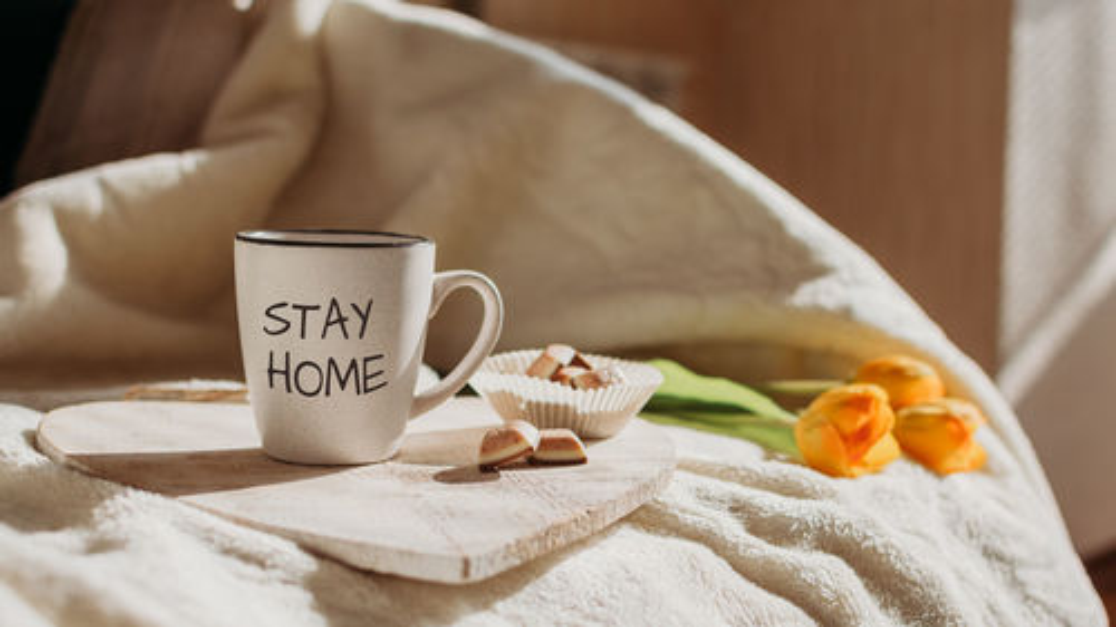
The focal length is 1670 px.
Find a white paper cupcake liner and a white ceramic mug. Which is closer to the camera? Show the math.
White paper cupcake liner: at (565, 398), depth ≈ 80.0 cm
White ceramic mug: at (344, 338), depth ≈ 71.1 cm
Depths: 71.1 < 80.0
Closer: white ceramic mug
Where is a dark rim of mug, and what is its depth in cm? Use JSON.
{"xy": [333, 244], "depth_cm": 71.3}
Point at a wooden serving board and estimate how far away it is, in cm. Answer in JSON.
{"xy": [369, 498], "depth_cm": 68.0}
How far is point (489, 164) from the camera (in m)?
1.141
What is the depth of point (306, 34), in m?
1.187
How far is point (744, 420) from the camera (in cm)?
94.6
